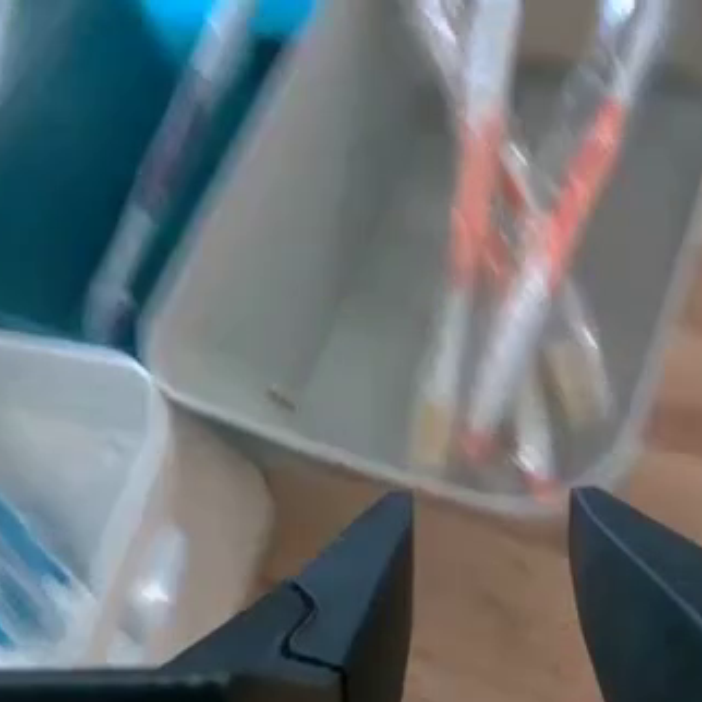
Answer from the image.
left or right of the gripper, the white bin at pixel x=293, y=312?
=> left
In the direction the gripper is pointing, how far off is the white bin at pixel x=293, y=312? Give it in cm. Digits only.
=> 15.3
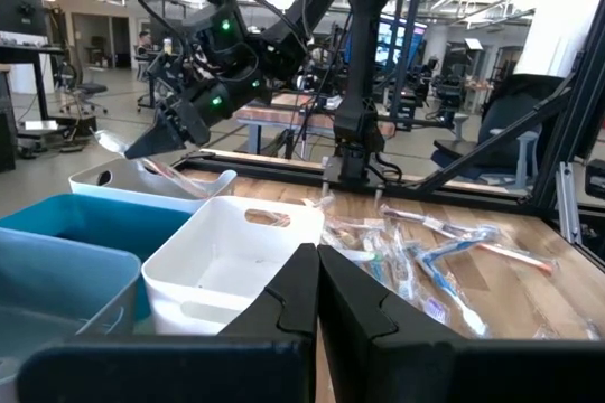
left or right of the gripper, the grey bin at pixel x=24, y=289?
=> left
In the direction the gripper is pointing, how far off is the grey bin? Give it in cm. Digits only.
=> 19.7
